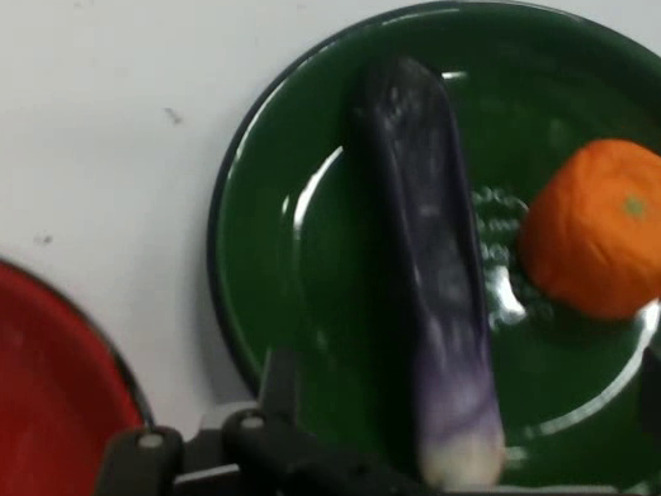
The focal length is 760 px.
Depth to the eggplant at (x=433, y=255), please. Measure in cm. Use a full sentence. The range from the camera to the eggplant at (x=433, y=255) is 28.6 cm.
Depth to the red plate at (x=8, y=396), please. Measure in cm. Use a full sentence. The range from the camera to the red plate at (x=8, y=396) is 30.0 cm.
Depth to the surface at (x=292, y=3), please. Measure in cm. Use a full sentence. The range from the camera to the surface at (x=292, y=3) is 37.3 cm.
